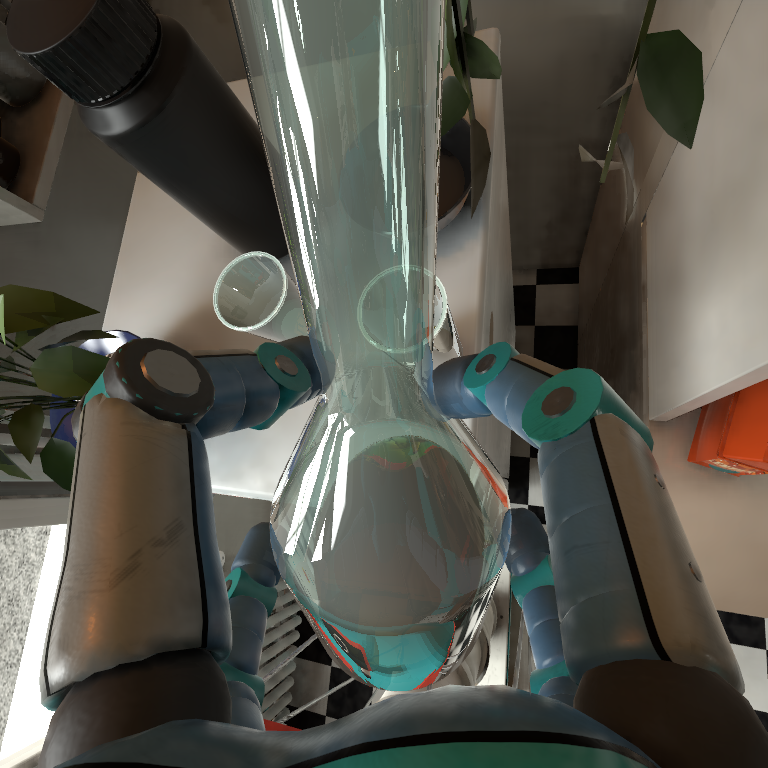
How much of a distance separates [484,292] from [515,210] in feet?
3.137

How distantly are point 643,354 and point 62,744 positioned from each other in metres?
0.730

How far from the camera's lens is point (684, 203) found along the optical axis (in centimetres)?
49.0

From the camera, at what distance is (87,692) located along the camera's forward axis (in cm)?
3.9

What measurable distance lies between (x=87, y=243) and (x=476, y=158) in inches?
35.58

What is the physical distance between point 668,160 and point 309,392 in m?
0.655

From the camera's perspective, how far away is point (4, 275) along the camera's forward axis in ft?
2.375

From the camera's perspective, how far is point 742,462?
47.7cm

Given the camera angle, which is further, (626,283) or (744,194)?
(626,283)

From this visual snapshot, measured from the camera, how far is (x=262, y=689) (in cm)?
10.8

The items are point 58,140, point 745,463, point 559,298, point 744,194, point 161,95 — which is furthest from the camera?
point 559,298

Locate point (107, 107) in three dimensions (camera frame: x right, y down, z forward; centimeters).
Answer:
(-20.3, -20.3, 32.3)

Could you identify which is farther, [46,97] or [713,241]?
[46,97]

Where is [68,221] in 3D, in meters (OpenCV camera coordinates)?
(-0.586, -0.302, 0.820)

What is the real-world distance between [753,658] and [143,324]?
1.681 meters

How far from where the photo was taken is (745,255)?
1.133 ft

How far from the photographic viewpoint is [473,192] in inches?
8.89

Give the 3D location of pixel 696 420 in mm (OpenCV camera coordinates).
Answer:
(413, 48, 584)

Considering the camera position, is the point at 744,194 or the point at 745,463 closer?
the point at 744,194

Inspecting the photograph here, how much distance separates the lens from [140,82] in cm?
31.3

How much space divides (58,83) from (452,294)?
0.351 metres

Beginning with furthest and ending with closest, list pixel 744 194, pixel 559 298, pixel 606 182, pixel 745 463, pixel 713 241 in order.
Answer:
pixel 559 298, pixel 606 182, pixel 745 463, pixel 713 241, pixel 744 194

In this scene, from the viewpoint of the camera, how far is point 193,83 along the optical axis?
333 millimetres
